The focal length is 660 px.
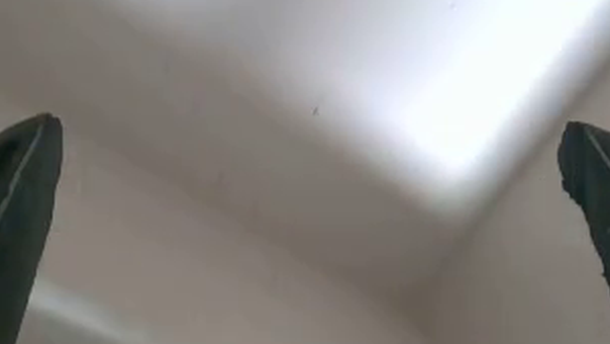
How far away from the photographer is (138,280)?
0.777 feet

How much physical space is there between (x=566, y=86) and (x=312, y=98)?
0.133 m

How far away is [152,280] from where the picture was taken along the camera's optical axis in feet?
0.797

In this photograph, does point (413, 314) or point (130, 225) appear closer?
point (130, 225)

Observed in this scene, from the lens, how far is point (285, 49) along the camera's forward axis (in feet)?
1.025

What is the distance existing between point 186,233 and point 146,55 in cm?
8.3

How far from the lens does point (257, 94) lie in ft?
1.043

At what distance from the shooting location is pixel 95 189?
0.272 metres

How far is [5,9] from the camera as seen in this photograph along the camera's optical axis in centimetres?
27.4

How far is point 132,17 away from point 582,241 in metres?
0.223

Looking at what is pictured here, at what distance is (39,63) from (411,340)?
22.2 centimetres

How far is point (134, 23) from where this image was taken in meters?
0.290

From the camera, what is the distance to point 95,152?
0.985 ft

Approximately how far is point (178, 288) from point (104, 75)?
0.107 metres

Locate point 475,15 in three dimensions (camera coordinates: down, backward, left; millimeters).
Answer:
(-78, -333, -84)

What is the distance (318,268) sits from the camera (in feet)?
1.170

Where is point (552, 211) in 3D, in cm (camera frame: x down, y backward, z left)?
(1.8, -32.3, -11.7)

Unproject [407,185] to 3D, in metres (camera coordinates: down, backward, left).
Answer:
(0.007, -0.357, -0.053)

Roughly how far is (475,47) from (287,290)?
0.154m
